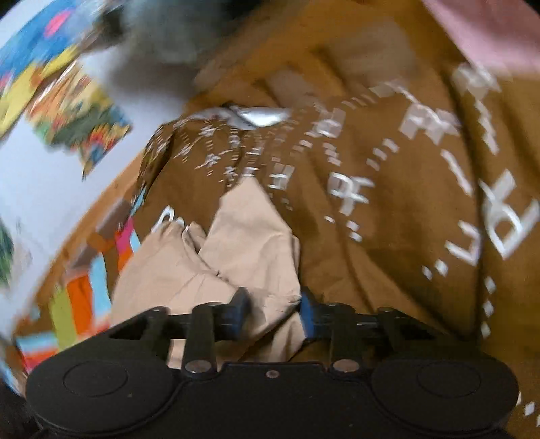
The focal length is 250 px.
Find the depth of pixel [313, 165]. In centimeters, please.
21.4 centimeters

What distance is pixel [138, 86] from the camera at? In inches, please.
25.9 inches

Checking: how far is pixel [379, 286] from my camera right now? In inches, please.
5.9 inches

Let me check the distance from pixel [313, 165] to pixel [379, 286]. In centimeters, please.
11.9 centimeters

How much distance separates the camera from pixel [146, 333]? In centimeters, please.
6.6 centimeters

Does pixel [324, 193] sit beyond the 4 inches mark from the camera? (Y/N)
Y

